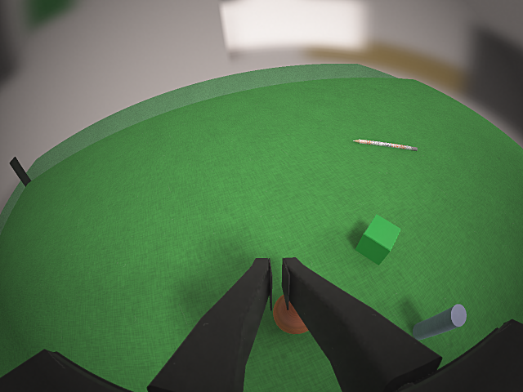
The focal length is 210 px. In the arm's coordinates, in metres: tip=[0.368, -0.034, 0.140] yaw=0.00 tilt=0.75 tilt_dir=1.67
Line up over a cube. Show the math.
Cube: at (377, 239)
Spot straight below the gripper: (277, 294)
Error right in the picture ≈ 0.098 m
Error up in the picture ≈ 0.031 m
Picture right, in the arm's axes = (cos(yaw), sin(yaw)) = (cos(0.00), sin(0.00)) = (1.000, 0.000)
Picture up, in the arm's axes = (-sin(yaw), cos(yaw)) = (0.000, 1.000)
Move = error right × picture right + error up × picture up = 0.098 × (1.000, 0.000) + 0.031 × (0.000, 1.000) = (0.098, 0.031) m
Goal = tip + move = (0.368, -0.034) + (0.098, 0.031) = (0.466, -0.003) m
Length of the move = √(0.098² + 0.031²) = 0.103 m
Lined up to begin with (within 0.02 m)? 0.103 ≥ 0.02, so no
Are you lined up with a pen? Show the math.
Pen: at (386, 144)
Spot straight below the gripper: (277, 294)
Error right in the picture ≈ 0.218 m
Error up in the picture ≈ 0.235 m
Picture right, in the arm's axes = (cos(yaw), sin(yaw)) = (cos(0.00), sin(0.00)) = (1.000, 0.000)
Picture up, in the arm's axes = (-sin(yaw), cos(yaw)) = (0.000, 1.000)
Move = error right × picture right + error up × picture up = 0.218 × (1.000, 0.000) + 0.235 × (0.000, 1.000) = (0.218, 0.235) m
Goal = tip + move = (0.368, -0.034) + (0.218, 0.235) = (0.586, 0.201) m
Length of the move = √(0.218² + 0.235²) = 0.321 m
Lined up (within 0.02 m)? 0.321 ≥ 0.02, so no
